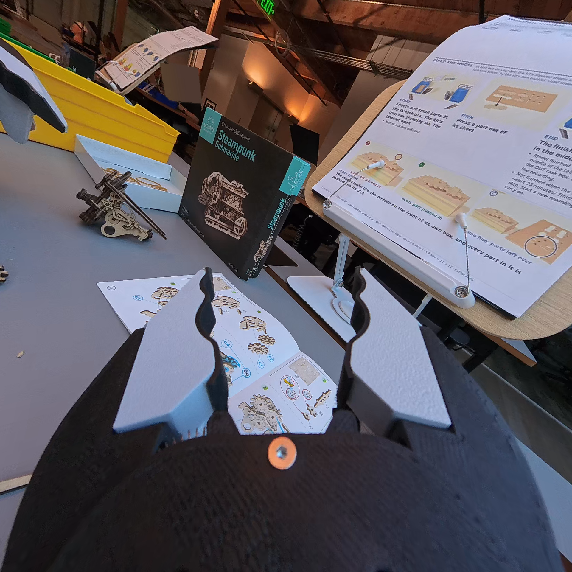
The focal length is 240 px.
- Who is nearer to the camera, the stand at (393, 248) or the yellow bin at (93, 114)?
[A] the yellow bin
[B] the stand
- B
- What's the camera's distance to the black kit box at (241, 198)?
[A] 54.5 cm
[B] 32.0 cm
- B
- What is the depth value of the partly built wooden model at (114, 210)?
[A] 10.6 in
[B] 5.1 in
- A
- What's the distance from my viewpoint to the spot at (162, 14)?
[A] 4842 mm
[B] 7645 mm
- A
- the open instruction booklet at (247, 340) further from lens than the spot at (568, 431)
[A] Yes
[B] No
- B
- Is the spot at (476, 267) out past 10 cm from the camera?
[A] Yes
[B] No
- A
